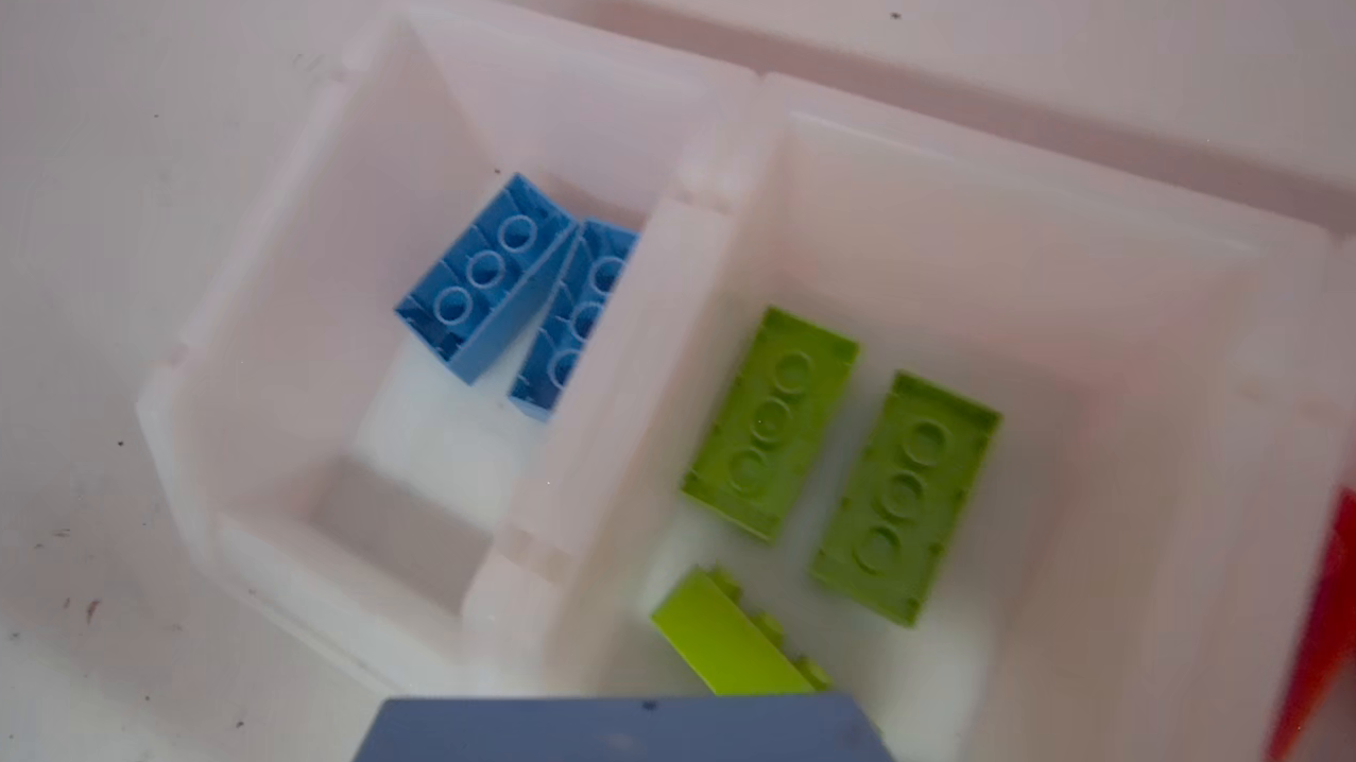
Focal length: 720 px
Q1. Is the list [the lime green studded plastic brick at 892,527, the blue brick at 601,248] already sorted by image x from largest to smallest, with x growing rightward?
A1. yes

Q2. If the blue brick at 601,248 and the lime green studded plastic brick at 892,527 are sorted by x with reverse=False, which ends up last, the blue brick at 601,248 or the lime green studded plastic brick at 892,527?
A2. the lime green studded plastic brick

